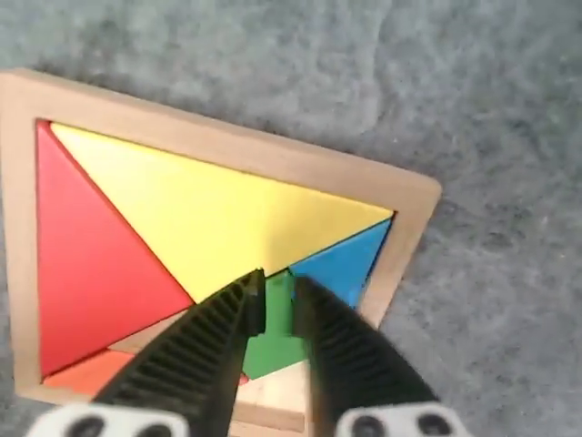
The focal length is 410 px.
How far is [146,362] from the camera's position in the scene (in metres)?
0.088

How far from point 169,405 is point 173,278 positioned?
61 millimetres

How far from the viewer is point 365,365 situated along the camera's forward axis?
90mm

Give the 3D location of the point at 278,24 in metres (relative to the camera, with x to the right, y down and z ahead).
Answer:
(-0.002, -0.051, 0.113)

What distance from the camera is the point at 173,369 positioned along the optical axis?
0.087m

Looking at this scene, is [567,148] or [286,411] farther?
[286,411]

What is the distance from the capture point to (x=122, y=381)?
0.083 m

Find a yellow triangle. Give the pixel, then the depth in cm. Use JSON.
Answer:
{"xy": [228, 209], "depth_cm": 12.5}

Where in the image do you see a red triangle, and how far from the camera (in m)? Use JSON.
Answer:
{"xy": [92, 264], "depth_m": 0.132}

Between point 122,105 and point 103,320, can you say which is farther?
point 103,320

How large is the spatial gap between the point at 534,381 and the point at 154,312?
0.151 m

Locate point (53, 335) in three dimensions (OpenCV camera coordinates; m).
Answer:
(-0.082, 0.043, 0.146)

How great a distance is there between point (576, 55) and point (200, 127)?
4.15 inches

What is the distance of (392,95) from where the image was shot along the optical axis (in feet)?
0.392

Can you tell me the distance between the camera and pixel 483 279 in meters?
0.145

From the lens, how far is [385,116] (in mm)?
122

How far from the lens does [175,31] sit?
0.375ft

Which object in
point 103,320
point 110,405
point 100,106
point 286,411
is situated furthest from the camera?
point 286,411

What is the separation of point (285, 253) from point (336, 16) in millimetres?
70
